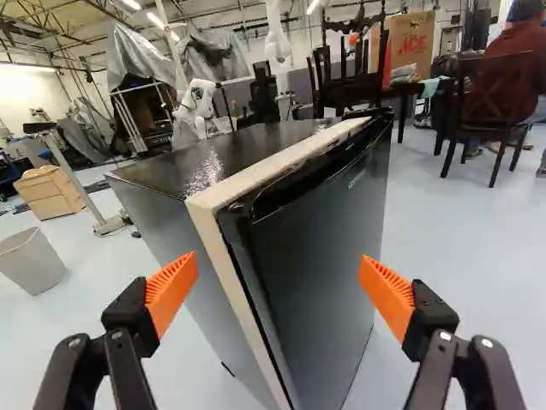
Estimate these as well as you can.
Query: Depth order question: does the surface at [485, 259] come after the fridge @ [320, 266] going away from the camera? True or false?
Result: true
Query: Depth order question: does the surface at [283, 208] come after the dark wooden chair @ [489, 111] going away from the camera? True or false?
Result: false
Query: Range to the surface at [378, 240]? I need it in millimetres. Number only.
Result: 555
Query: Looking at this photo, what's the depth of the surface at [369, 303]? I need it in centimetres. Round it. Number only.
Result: 61
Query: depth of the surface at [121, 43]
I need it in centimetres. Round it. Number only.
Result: 393
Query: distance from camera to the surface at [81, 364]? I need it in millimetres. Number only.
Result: 92
